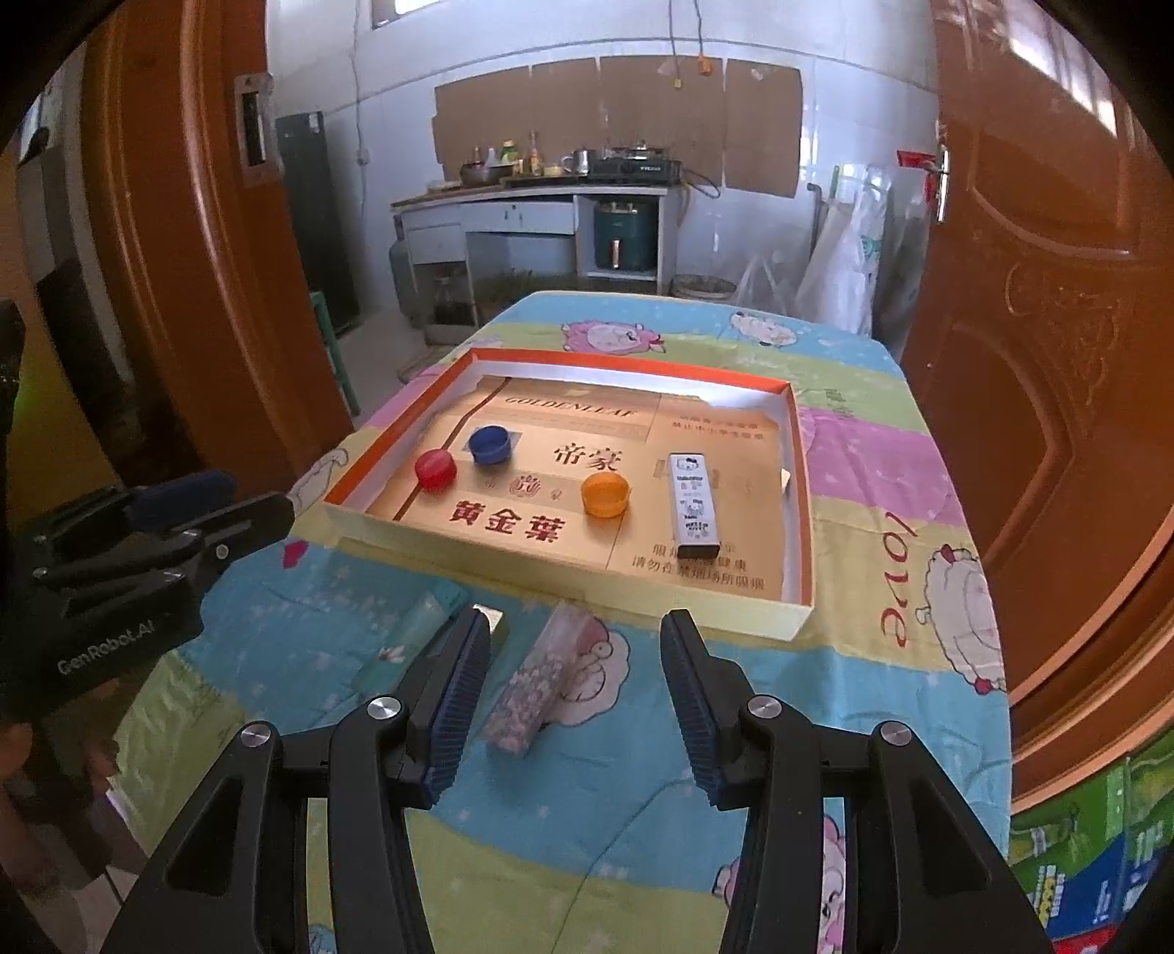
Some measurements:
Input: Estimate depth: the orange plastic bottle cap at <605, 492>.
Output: 28.6 cm.
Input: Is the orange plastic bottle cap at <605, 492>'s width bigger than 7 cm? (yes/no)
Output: No.
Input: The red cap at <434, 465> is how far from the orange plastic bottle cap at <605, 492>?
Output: 12.4 cm.
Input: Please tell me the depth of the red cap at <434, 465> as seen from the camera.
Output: 31.1 cm.
